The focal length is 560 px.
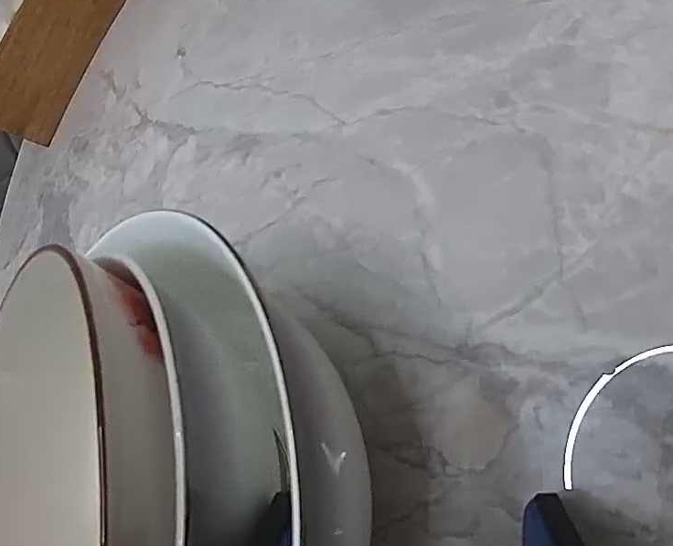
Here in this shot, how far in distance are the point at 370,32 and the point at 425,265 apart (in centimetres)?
10.5

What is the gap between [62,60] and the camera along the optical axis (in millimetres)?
450

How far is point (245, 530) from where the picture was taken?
99 millimetres

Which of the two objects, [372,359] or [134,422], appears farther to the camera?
[372,359]

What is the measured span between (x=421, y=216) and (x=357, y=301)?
1.26 inches

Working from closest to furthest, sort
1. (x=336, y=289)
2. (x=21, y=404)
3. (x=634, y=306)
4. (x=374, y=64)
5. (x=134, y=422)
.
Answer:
(x=134, y=422), (x=634, y=306), (x=21, y=404), (x=336, y=289), (x=374, y=64)

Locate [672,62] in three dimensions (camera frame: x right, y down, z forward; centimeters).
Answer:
(8.7, -6.1, 12.5)

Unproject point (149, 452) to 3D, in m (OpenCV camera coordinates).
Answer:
(-0.035, 0.031, 0.094)

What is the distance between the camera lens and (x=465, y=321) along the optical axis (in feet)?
0.473

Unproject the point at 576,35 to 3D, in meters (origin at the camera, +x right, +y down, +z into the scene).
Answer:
(0.068, -0.074, 0.147)

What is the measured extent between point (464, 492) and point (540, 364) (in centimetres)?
3.7

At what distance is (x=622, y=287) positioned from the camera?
0.119m

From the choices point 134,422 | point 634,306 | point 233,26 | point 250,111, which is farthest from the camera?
point 233,26

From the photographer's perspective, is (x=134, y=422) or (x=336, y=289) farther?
(x=336, y=289)

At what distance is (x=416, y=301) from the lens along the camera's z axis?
0.156m

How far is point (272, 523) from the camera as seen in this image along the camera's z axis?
95 mm

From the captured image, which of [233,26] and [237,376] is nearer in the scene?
[237,376]

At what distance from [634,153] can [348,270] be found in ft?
0.299

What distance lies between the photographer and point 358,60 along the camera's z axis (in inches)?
8.07

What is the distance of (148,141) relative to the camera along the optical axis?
0.307m

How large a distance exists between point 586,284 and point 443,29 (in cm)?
10.7

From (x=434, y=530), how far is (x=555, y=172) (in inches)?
3.92

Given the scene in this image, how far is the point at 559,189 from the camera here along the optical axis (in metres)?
0.137
